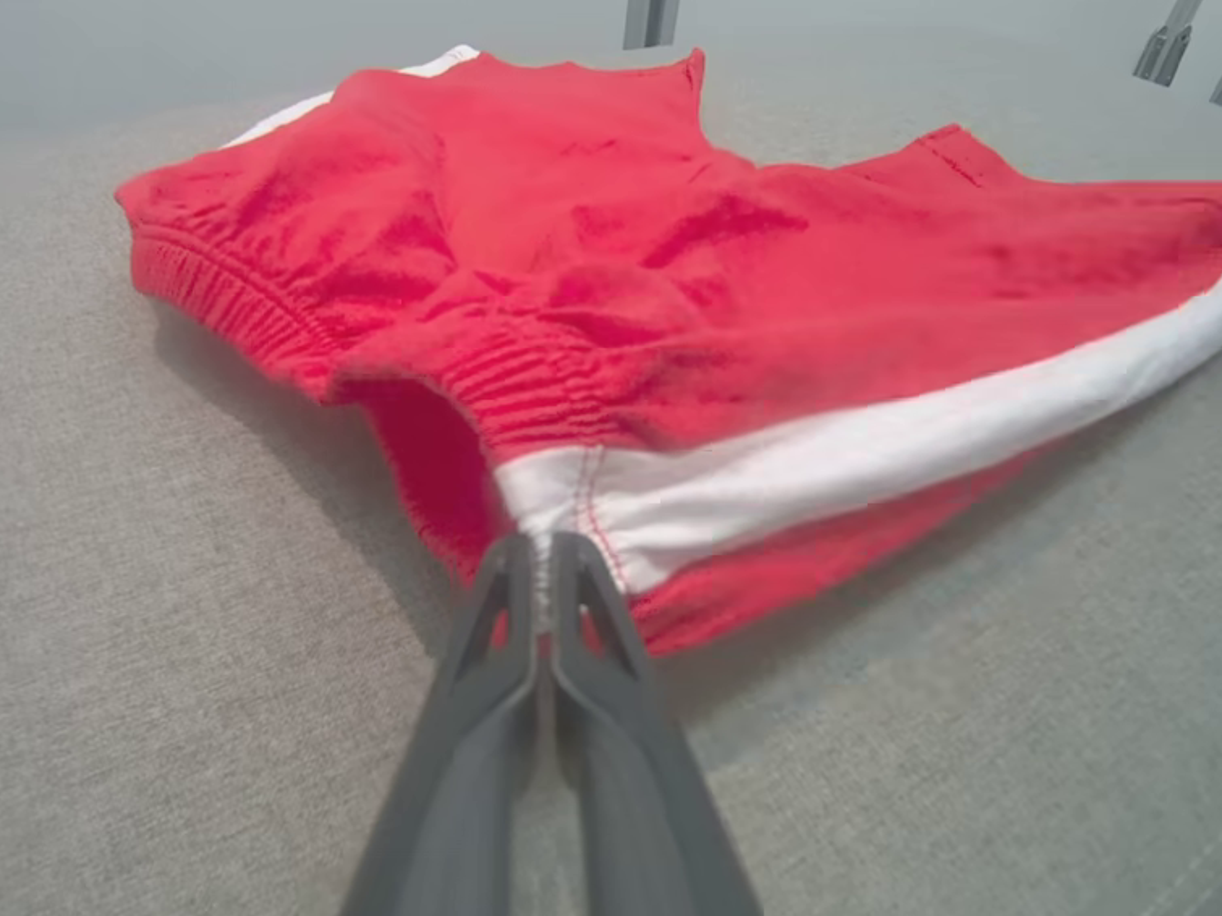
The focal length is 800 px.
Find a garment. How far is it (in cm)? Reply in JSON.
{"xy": [473, 211], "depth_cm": 26.9}
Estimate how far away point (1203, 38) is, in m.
1.087
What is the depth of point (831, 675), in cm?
17.3
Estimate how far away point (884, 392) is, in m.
0.173
